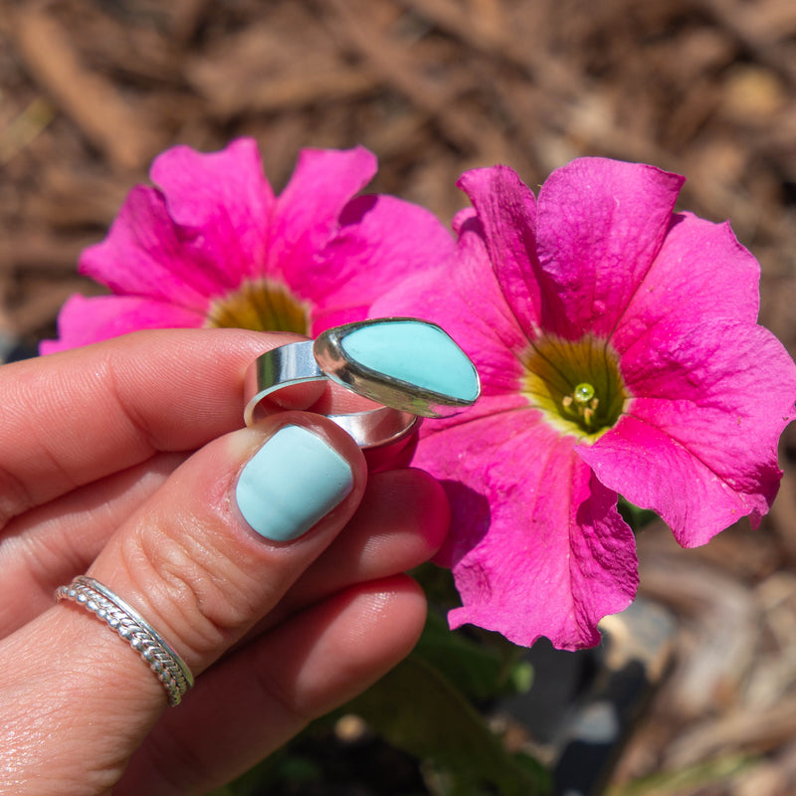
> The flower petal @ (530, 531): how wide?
Approximately 0.8 inches.
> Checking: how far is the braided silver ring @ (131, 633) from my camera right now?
6.4 inches or so.
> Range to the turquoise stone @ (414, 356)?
5.8 inches from the camera.
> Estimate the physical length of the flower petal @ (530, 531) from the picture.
My estimate is 1.2 inches.
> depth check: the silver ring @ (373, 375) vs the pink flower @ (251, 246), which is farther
That would be the pink flower.
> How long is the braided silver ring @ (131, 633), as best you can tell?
My estimate is 0.8 inches.
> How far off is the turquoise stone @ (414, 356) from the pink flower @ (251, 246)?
Close to 2.1 inches.
